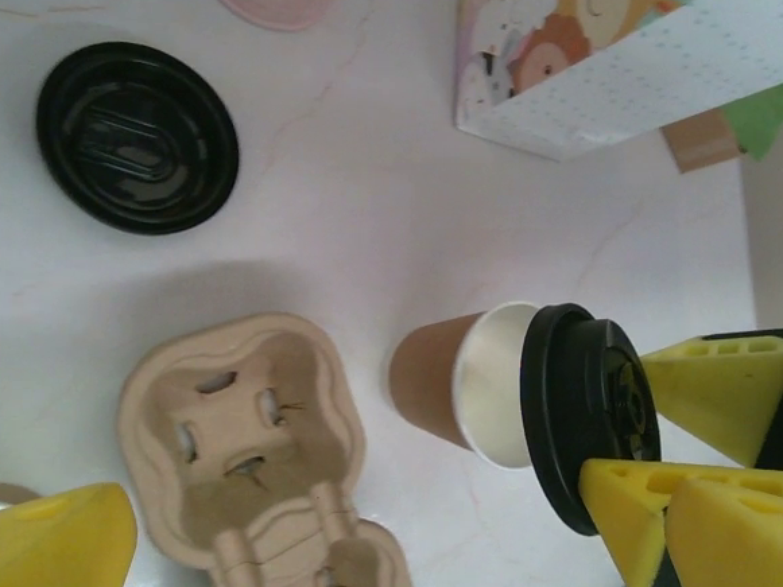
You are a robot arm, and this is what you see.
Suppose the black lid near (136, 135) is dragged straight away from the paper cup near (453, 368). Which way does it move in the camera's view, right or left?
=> left
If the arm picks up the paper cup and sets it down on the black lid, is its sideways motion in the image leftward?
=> yes
